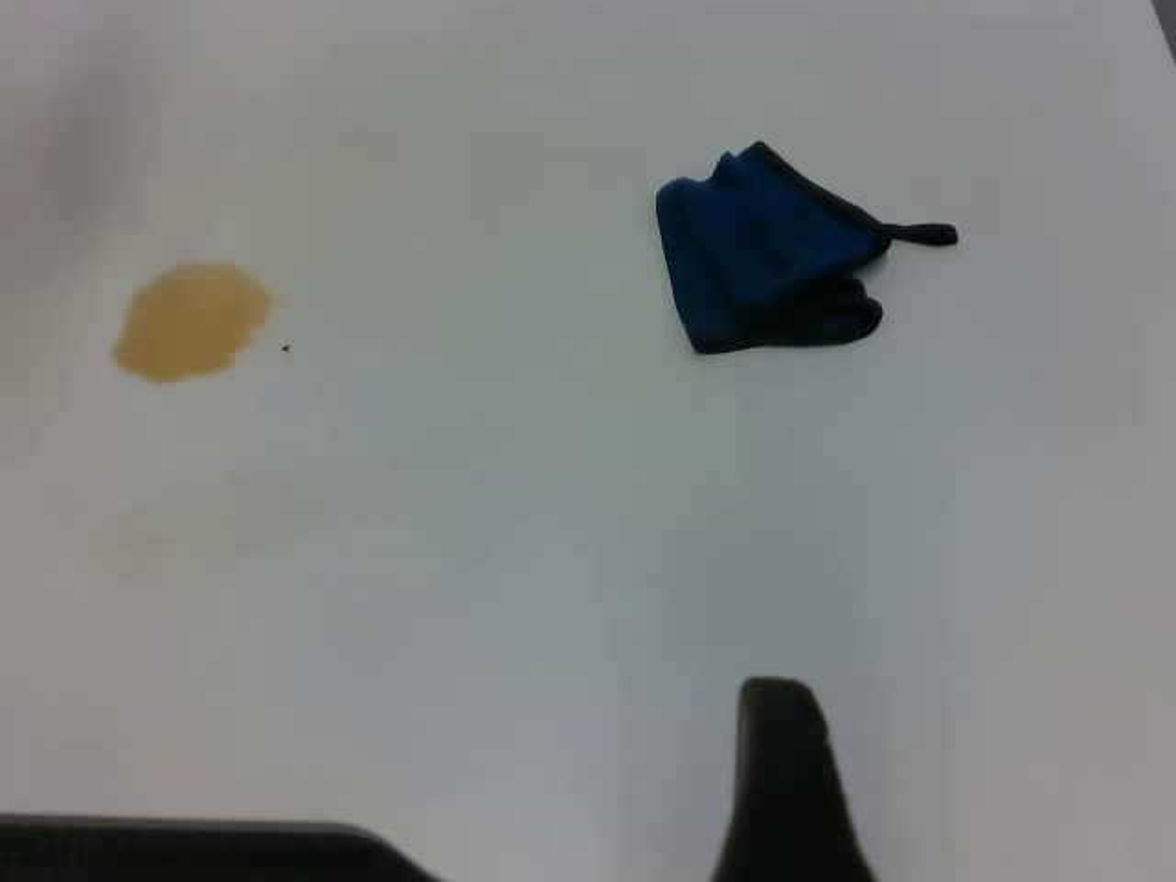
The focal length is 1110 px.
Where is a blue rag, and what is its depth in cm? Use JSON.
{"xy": [772, 276], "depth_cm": 59.2}
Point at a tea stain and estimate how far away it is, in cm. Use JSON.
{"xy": [188, 322], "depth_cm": 61.1}
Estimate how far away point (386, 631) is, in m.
0.507
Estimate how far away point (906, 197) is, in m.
0.640
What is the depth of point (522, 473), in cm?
55.0
